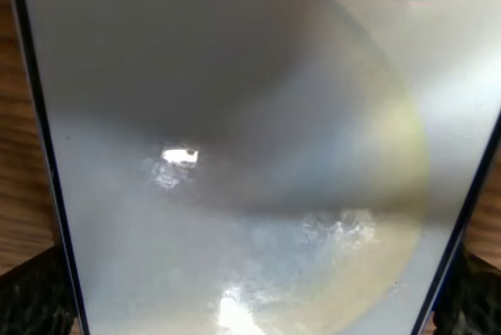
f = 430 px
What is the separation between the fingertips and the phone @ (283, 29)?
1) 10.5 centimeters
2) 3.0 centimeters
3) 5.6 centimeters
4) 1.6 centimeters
3
